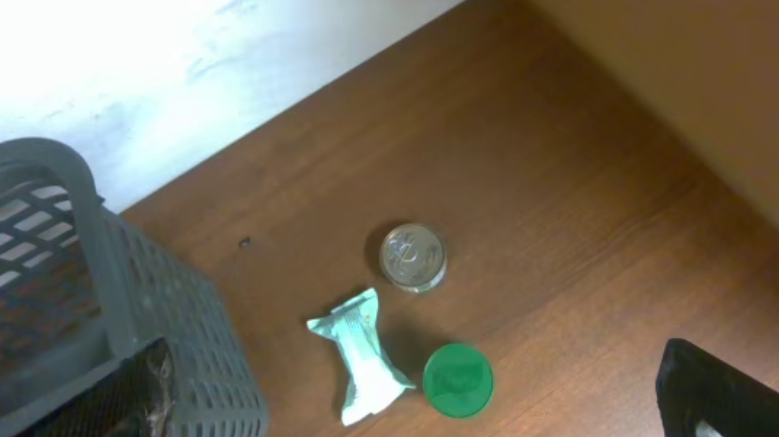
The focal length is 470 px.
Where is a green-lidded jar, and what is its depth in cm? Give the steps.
Position in the image: (458, 370)
Endpoints: (423, 381), (493, 381)
Apparent size = 493 - 423 = 70 px
True size ~ 6.4 cm
Distance = focal length * true size / apparent size = 470 * 6.4 / 70 = 43.0 cm
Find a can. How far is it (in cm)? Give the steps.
Position in the image: (413, 250)
Endpoints: (413, 224), (413, 292)
Apparent size = 292 - 224 = 68 px
True size ~ 7.8 cm
Distance = focal length * true size / apparent size = 470 * 7.8 / 68 = 53.9 cm
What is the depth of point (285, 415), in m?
0.52
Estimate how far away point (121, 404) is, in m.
0.08
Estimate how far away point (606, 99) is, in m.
0.62
